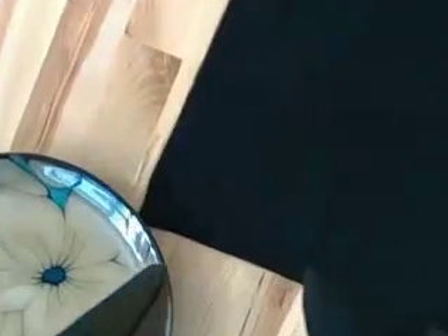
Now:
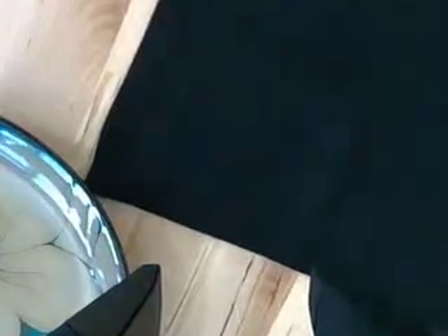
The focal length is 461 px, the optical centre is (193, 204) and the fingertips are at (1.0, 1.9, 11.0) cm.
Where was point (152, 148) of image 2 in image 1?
[189, 189]
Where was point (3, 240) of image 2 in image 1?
[78, 257]
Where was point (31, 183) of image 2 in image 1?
[101, 215]
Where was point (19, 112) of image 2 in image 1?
[93, 164]
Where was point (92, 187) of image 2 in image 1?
[145, 219]
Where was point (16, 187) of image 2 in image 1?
[89, 219]
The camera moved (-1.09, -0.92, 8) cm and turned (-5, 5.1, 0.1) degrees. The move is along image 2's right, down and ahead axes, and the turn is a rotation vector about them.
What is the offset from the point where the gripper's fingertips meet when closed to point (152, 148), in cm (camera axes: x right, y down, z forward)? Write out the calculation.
Match in image 1: (189, 189)
Lens distortion: small
Without the rotation = (189, 189) rotated by (5, -5.1, -0.1) degrees = (148, 148)
Parallax in x = 148 - 152 = -4 px, too small to triangulate
Depth ~ 24.0 cm
Right of the camera = (x - centre x) * depth / focal length = (152 - 193) * 24.0 / 461 = -2.1 cm
Down from the camera = (y - centre y) * depth / focal length = (148 - 204) * 24.0 / 461 = -2.9 cm
From the fingertips = (right, down, depth) - fingertips = (-2.1, -2.9, 24.0) - (1.0, 1.9, 11.0) = (-3.1, -4.8, 13.0) cm
Would closing now pinch that exact spot? no
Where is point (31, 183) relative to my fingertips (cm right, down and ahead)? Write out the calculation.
Match in image 1: (101, 215)
Lens distortion: small
Without the rotation = (101, 215) rotated by (5, -5.1, -0.1) degrees = (57, 175)
Parallax in x = 57 - 31 = 26 px
Pixels from centre = 57 - 193 = -136 px
Depth = (focal length * move right - pixels from centre * move ahead) / parallax = (461 * (-1.09) - (-136) * 8) / 26 = (-502.49 - (-1088)) / 26 = 585.51 / 26 = 22.5 cm
Right of the camera = (x - centre x) * depth / focal length = (31 - 193) * 22.5 / 461 = -7.9 cm
Down from the camera = (y - centre y) * depth / focal length = (183 - 204) * 22.5 / 461 = -1.0 cm
From the fingertips = (right, down, depth) - fingertips = (-7.9, -1.0, 22.5) - (1.0, 1.9, 11.0) = (-8.9, -2.9, 11.5) cm
Would closing now pinch that exact spot? no
